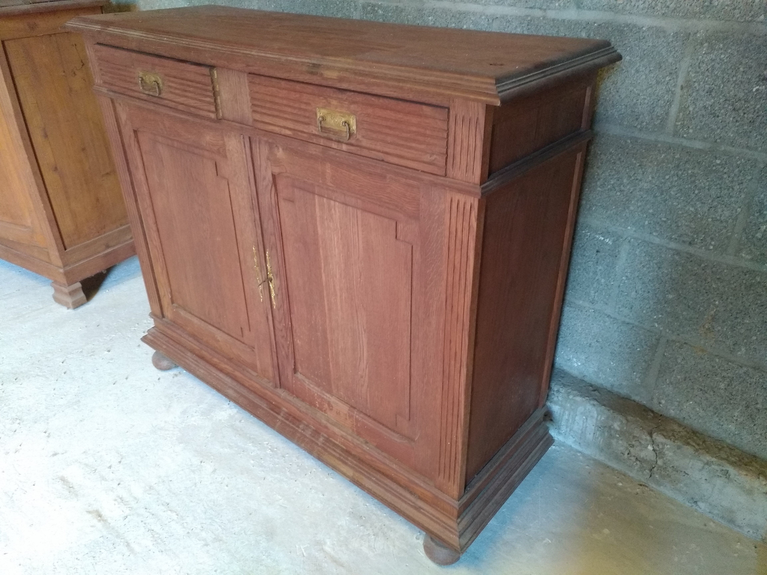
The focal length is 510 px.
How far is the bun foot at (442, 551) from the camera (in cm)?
125.4
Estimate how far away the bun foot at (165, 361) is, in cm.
182.4
